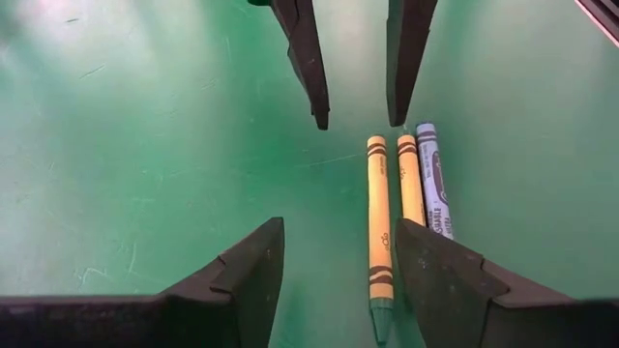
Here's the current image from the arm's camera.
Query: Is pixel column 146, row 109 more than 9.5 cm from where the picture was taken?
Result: yes
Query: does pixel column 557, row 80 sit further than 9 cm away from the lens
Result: yes
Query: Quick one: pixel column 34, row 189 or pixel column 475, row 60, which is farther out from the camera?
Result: I'd go with pixel column 475, row 60.
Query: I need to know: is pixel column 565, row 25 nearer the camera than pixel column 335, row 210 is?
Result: no
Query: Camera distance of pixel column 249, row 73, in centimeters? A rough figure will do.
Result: Maybe 20 cm.
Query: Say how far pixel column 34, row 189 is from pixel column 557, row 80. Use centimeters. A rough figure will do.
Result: About 29 cm, straight-line.
